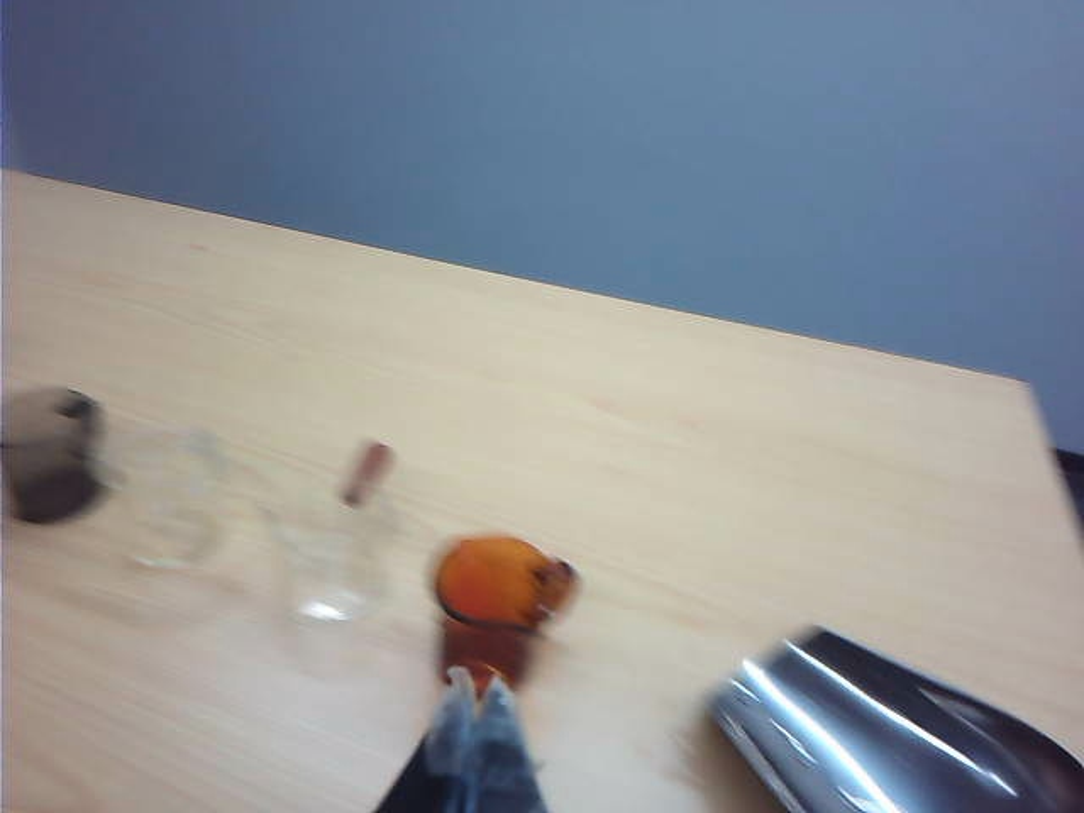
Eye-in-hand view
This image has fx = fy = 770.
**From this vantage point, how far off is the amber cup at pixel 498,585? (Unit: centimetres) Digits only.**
38.6

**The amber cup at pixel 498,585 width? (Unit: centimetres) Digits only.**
5.3

